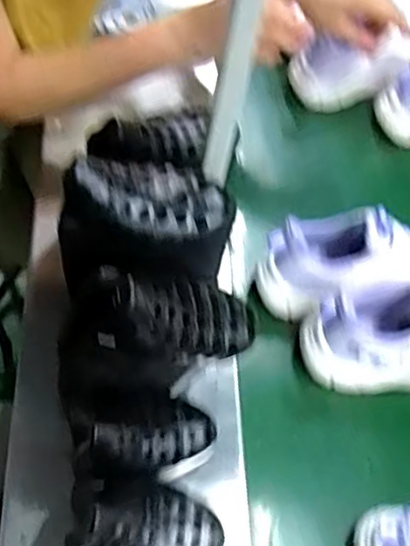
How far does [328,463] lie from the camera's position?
730 mm

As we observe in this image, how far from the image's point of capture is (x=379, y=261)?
0.71m

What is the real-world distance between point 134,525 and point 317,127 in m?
0.69

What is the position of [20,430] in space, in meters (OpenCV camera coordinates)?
(-0.197, 0.168, 0.667)

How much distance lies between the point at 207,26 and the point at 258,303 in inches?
12.80

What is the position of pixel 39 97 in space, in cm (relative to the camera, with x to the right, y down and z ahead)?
(-19.5, -20.4, 76.7)

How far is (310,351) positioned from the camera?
0.74 meters

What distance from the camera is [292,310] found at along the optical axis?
0.76m

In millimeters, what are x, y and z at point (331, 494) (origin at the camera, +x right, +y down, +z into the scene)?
(138, 246, 717)

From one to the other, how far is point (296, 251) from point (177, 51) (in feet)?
0.92

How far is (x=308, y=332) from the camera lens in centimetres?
74.9

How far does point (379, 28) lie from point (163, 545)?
0.64 meters

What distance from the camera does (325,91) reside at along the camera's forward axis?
974 millimetres

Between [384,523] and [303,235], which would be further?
[303,235]

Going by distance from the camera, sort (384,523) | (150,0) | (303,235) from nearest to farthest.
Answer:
(384,523), (303,235), (150,0)

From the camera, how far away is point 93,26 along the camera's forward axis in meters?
0.94

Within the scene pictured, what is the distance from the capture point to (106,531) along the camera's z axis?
50.6 cm

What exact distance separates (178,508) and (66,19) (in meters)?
0.68

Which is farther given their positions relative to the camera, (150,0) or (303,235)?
(150,0)

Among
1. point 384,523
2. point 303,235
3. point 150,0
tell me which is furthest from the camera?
point 150,0

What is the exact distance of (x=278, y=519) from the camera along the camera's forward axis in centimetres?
71.3

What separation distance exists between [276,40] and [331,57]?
0.22 meters
